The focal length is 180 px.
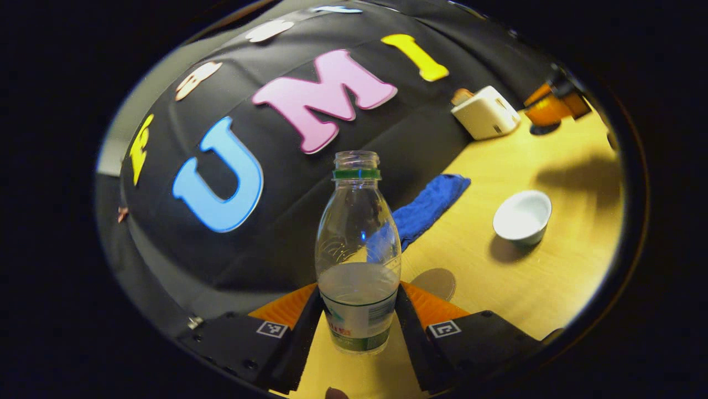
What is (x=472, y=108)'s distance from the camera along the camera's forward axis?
37.9 cm

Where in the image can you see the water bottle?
(358, 261)

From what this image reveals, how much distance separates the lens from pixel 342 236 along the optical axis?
0.320 ft

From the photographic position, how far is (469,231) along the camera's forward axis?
27.3 cm

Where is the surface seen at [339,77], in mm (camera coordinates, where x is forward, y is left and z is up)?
(396, 41, 414)

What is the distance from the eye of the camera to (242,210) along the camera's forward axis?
0.425 meters

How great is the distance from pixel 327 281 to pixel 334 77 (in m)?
0.557

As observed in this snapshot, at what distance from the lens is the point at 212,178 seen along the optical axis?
0.399 m

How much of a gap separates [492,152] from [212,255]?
97.3 cm

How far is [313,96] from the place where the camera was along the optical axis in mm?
401

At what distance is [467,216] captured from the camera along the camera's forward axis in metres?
0.311

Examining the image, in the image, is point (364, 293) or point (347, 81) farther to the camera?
point (347, 81)

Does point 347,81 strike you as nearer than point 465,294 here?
No

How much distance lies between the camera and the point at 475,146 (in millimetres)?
485

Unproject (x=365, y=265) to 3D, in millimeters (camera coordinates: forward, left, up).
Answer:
(94, -7, -41)

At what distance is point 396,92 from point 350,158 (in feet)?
1.639

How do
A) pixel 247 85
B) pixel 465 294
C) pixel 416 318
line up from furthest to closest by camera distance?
pixel 247 85
pixel 465 294
pixel 416 318

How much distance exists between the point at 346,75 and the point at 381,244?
1.777 feet

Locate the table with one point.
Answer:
[553,288]
